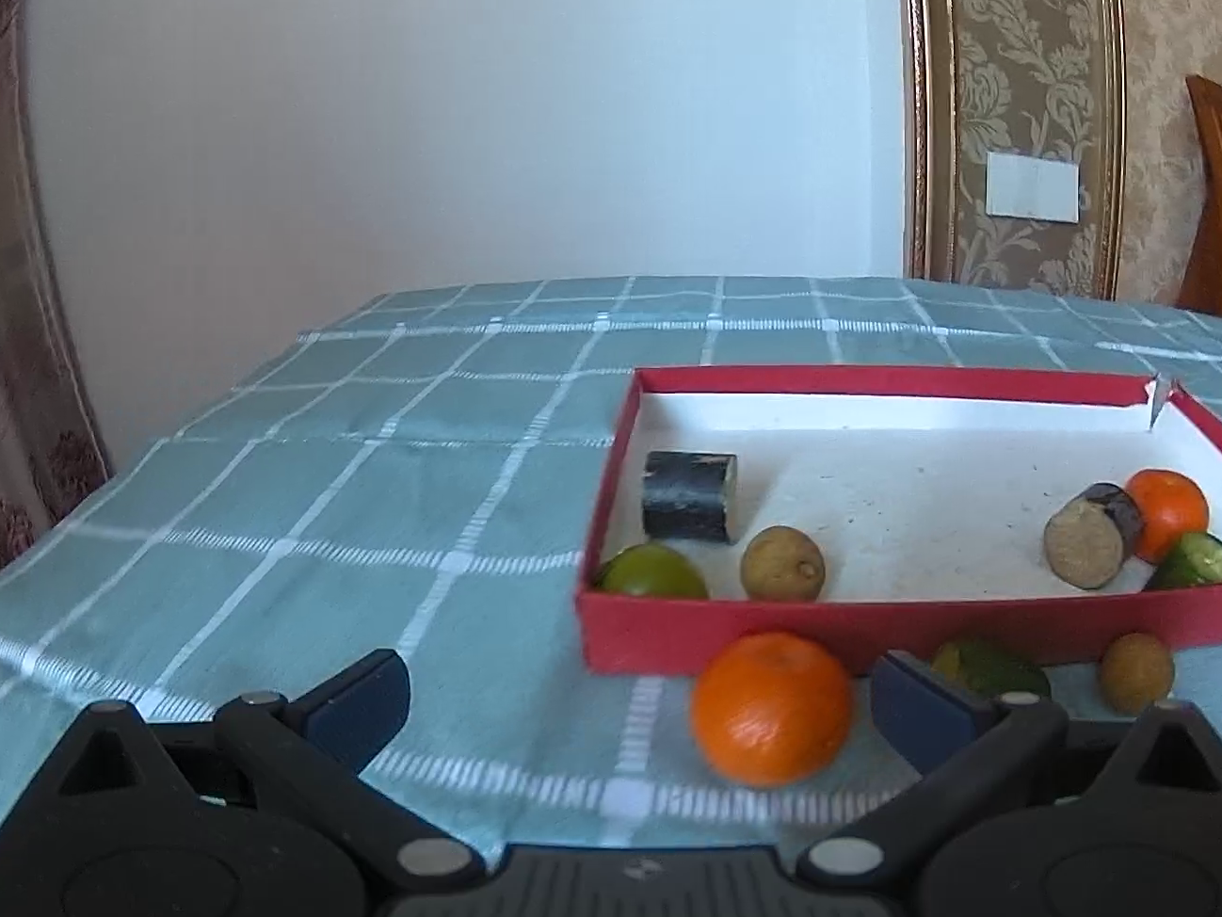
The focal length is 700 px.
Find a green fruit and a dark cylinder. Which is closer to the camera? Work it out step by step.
Green fruit: pixel (990, 671), depth ≈ 16.9 cm
Dark cylinder: pixel (689, 497), depth ≈ 25.6 cm
Compare the depths: 16.9 < 25.6
Closer to the camera: green fruit
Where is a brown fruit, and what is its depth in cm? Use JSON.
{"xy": [1138, 671], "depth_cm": 16.9}
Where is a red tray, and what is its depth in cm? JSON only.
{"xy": [943, 634], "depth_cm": 18.9}
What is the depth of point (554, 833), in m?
0.16
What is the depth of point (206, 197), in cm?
73.2
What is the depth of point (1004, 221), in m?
0.81
